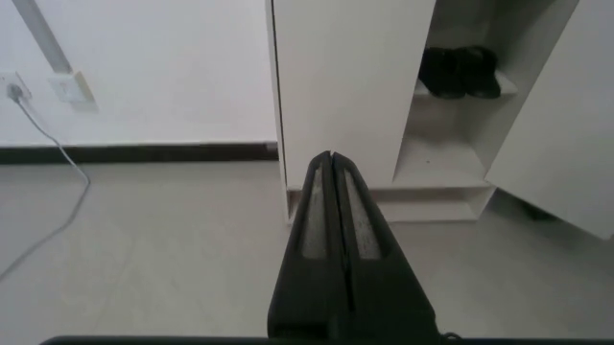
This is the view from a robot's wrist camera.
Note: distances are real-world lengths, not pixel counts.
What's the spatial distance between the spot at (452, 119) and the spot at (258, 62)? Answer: 525 mm
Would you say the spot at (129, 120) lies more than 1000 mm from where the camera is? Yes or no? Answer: no
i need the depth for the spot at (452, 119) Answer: 846 mm
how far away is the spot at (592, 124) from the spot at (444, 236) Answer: 361 mm
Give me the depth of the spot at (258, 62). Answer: 753 mm
